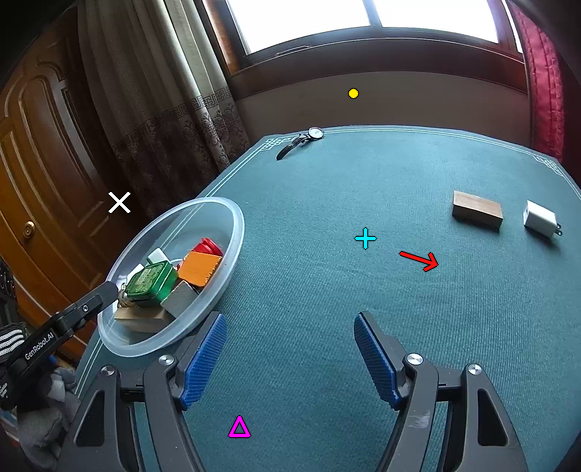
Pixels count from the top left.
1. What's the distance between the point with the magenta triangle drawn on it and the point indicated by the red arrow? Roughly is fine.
8 inches
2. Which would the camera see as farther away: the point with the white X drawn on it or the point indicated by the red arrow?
The point with the white X drawn on it
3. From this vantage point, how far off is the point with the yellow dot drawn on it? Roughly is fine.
21 inches
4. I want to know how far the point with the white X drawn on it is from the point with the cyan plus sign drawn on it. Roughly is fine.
46 inches
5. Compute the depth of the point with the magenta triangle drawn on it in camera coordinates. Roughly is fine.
5 inches
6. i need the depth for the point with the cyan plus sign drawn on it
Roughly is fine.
8 inches
